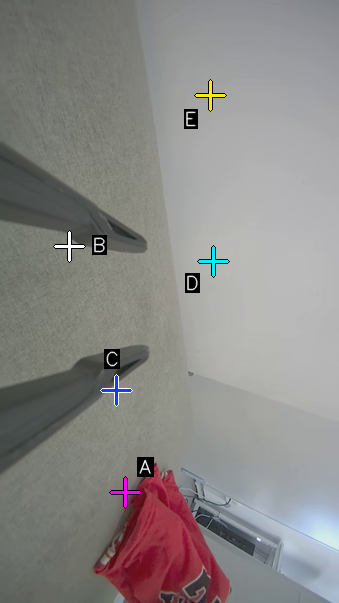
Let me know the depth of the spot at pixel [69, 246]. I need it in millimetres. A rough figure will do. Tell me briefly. Close to 190 mm.
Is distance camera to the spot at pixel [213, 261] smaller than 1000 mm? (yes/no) Yes.
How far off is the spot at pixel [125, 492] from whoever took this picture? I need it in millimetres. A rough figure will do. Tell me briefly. About 285 mm.
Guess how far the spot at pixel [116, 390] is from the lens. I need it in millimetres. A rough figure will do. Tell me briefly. I'd say 250 mm.
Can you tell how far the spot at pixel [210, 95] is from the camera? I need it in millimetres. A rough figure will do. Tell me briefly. The spot at pixel [210, 95] sits about 327 mm away.
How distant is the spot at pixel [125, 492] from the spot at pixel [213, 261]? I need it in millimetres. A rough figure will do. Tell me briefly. Close to 414 mm.
